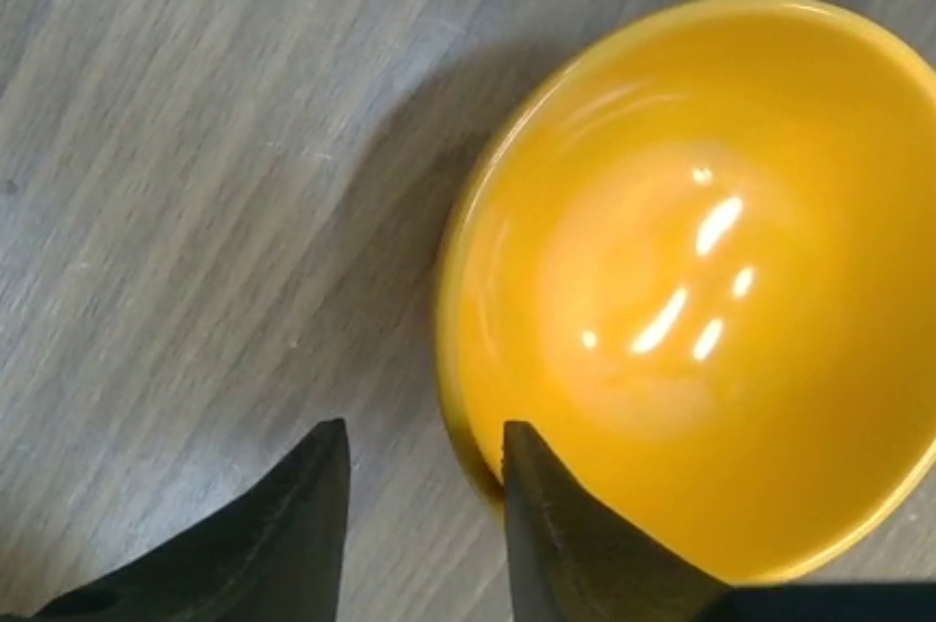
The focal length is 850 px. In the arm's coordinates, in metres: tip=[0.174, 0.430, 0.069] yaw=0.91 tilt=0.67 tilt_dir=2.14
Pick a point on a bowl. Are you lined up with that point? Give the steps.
Bowl: at (718, 271)
Going straight down, the gripper lands at: (373, 360)
Gap right in the picture: about 0.075 m
Gap up in the picture: about 0.021 m
Picture right, in the arm's axes = (cos(yaw), sin(yaw)) = (cos(0.91), sin(0.91)) = (0.614, 0.790)
Picture up, in the arm's axes = (-sin(yaw), cos(yaw)) = (-0.790, 0.614)
Move = gap right * picture right + gap up * picture up = 0.075 * (0.614, 0.790) + 0.021 * (-0.790, 0.614) = (0.029, 0.072) m
Goal = tip + move = (0.174, 0.430) + (0.029, 0.072) = (0.203, 0.502) m
Distance to move = sqrt(0.029^2 + 0.072^2) = 0.078 m
Lined up (within 0.02 m)? 0.078 >= 0.02, so no
